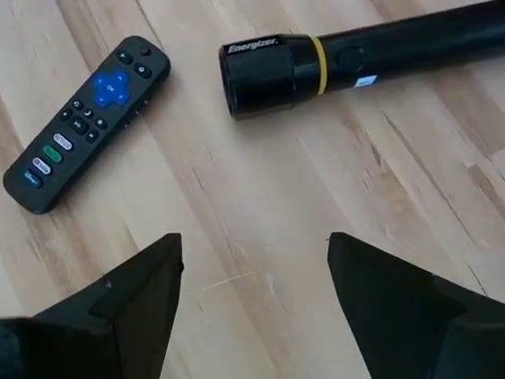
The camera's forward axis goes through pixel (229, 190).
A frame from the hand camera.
Work out the vector from the gripper's fingertips to the black flashlight, giving x, y, z in inches along the camera axes x right, y down, z forward. 0.9, -3.6, 3.6
Relative to the gripper's fingertips, what are the x, y and z of the black remote? Camera axes x right, y down, z forward; units inches. -3.5, -3.1, 4.7
